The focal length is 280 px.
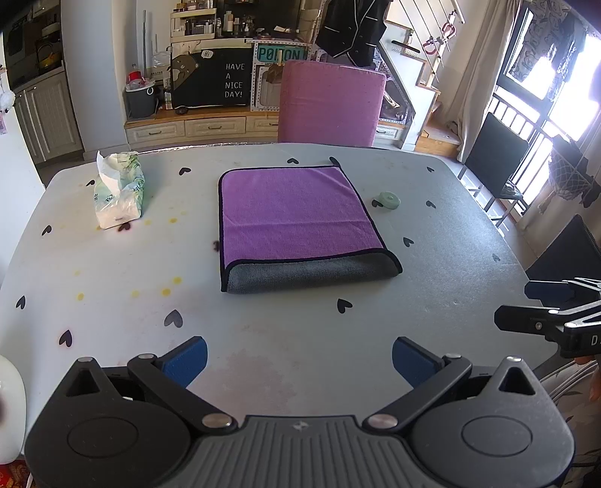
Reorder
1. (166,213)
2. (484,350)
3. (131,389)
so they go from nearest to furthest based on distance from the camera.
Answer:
1. (131,389)
2. (484,350)
3. (166,213)

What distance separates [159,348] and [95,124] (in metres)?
2.280

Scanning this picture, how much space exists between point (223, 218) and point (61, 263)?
340 millimetres

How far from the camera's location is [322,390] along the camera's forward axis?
13.75 inches

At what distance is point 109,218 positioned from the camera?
435 millimetres

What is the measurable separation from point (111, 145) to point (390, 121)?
244.0 centimetres

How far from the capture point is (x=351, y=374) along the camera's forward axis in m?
0.368

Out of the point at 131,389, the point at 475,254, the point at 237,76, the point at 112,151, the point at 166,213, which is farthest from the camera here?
the point at 112,151

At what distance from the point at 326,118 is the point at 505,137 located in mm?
1264

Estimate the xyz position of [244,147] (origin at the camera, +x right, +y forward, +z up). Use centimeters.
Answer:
(-14.1, 66.3, 32.4)

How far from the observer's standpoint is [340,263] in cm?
46.2

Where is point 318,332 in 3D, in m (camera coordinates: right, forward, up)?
(0.027, 0.400, -0.086)

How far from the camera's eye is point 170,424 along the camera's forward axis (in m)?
0.056

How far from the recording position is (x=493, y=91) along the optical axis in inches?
73.46

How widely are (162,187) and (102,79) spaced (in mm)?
1831

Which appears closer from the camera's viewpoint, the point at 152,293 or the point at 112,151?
the point at 152,293

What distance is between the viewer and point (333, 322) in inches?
16.26

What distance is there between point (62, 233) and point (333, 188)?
1.986 feet

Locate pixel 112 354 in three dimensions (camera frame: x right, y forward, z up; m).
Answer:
(-0.268, 0.325, -0.117)

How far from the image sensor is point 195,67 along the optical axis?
154.9 cm

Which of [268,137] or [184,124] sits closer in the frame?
[184,124]

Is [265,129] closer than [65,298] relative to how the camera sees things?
No

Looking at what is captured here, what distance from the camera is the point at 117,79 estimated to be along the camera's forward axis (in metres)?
1.352
